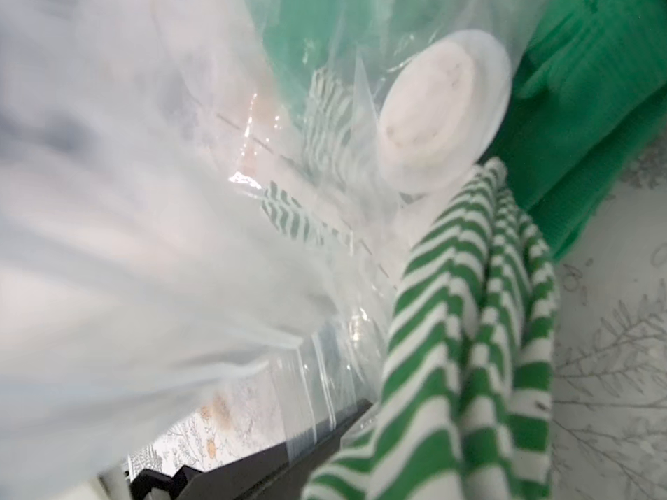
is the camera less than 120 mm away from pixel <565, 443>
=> no
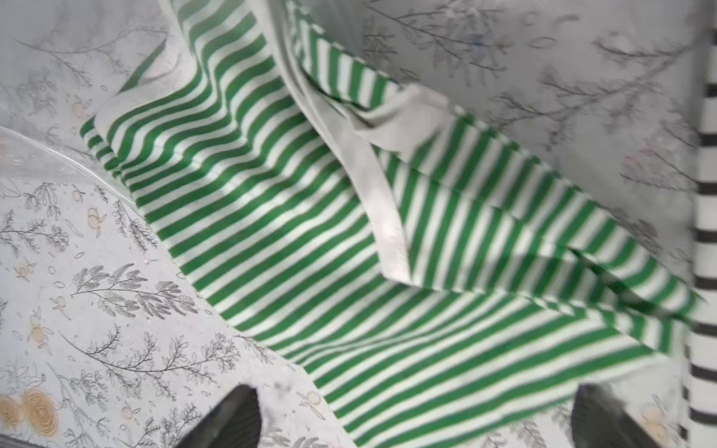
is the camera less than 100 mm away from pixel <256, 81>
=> no
